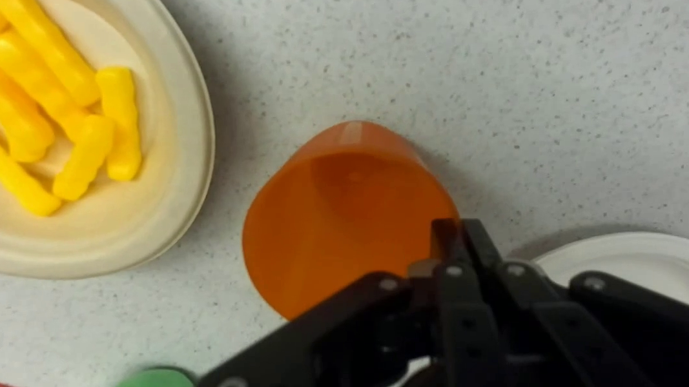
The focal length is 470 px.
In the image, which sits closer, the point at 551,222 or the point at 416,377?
the point at 416,377

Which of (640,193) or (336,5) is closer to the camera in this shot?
(336,5)

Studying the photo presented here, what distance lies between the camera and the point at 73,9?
0.209 meters

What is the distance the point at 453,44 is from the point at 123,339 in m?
0.255

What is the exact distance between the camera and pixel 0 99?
0.691 ft

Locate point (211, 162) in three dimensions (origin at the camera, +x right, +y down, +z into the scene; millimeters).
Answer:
(-57, -14, 207)

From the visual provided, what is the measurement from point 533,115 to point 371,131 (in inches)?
3.46

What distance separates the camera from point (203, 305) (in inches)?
11.17

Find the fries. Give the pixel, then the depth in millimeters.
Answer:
(33, 63), 209 millimeters

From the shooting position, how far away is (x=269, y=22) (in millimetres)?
213

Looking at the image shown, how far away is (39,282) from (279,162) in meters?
0.158

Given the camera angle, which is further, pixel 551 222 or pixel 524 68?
pixel 551 222

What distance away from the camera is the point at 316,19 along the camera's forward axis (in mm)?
213

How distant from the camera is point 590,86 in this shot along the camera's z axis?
22.6 centimetres

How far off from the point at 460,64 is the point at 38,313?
0.276m

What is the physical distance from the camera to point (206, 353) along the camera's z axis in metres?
0.299

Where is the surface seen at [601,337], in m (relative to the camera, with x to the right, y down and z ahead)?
(0.051, 0.028, 0.091)

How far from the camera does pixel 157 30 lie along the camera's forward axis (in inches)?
7.01
